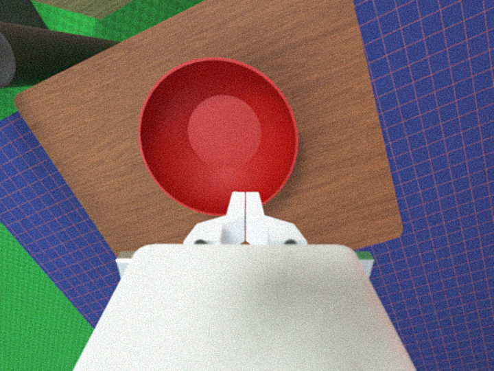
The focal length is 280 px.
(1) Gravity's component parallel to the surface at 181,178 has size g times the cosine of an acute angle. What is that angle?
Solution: 34°
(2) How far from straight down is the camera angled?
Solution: 23°
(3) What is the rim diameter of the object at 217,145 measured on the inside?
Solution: 19.8 cm
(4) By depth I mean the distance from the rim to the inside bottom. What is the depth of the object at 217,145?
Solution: 6.7 cm
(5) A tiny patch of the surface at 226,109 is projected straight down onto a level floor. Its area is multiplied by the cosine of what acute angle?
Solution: 0°
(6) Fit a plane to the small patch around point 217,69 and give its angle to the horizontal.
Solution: 59°
